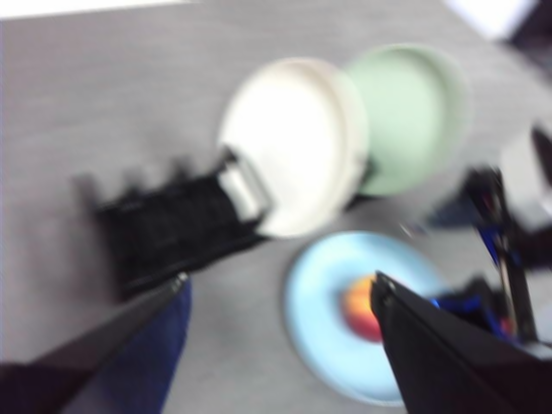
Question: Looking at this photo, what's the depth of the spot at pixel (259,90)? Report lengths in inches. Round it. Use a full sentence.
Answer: From the viewpoint of this photo, the spot at pixel (259,90) is 19in away.

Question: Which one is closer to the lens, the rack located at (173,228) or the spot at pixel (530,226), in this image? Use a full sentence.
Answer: Between the spot at pixel (530,226) and the rack located at (173,228), the nearer to the camera turns out to be the spot at pixel (530,226).

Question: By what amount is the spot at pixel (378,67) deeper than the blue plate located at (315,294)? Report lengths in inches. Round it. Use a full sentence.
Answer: Depth-wise, the spot at pixel (378,67) exceeds the blue plate located at (315,294) by 3in.

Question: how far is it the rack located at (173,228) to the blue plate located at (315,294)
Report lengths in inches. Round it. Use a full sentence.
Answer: A string stretched from the rack located at (173,228) to the blue plate located at (315,294) would measure 7in.

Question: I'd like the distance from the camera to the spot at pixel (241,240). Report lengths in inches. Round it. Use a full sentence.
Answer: The depth of the spot at pixel (241,240) is 18in.

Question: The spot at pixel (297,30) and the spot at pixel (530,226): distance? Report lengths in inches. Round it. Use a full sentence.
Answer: The real-world distance between the spot at pixel (297,30) and the spot at pixel (530,226) is approximately 24in.

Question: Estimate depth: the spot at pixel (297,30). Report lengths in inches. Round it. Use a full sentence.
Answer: The camera sees the spot at pixel (297,30) at a depth of 31in.

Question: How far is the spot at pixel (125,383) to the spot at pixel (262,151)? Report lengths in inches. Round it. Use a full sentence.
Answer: The direct distance between the spot at pixel (125,383) and the spot at pixel (262,151) works out to 16in.

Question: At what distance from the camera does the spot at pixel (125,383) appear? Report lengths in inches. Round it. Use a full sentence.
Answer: The distance from the camera to the spot at pixel (125,383) is 3in.

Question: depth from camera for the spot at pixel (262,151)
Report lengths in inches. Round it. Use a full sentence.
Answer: The depth of the spot at pixel (262,151) is 19in.

